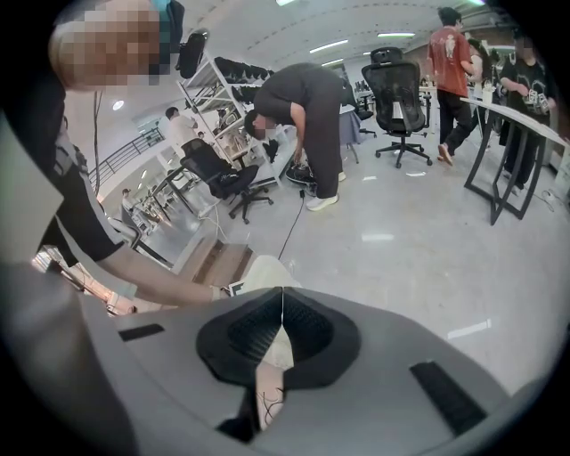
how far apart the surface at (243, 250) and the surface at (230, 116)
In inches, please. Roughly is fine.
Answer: 66in
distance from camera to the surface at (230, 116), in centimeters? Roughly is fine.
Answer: 139cm
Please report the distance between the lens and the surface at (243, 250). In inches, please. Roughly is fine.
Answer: 45in
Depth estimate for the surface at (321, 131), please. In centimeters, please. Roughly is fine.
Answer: 80cm
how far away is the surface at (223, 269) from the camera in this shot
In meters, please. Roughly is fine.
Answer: 1.09m
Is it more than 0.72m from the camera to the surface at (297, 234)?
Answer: yes
